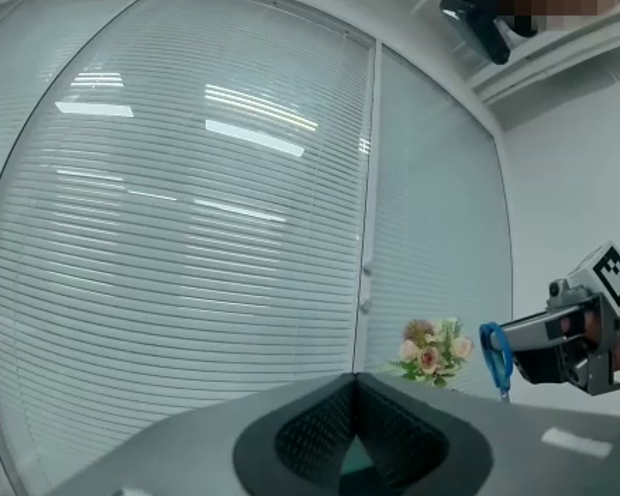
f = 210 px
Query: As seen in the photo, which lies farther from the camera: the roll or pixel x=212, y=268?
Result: No roll in this image.
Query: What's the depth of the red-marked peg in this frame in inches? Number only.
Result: Red-marked peg not found.
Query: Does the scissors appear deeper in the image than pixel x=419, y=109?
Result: Nope.
